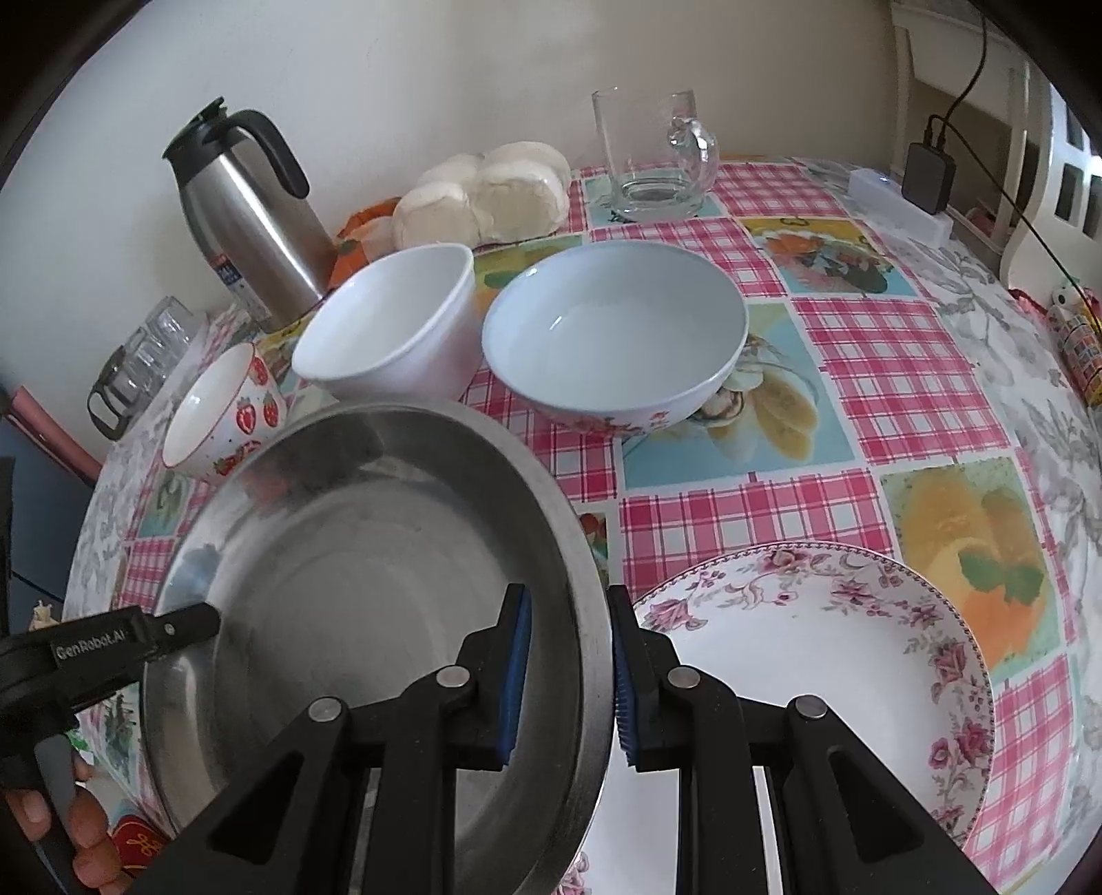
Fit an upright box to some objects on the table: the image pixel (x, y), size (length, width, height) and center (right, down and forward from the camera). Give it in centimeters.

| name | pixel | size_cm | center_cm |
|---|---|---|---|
| white bowl | [617, 337] | [11.5, 11.1, 5.4] | [3.4, -4.6, 19.4] |

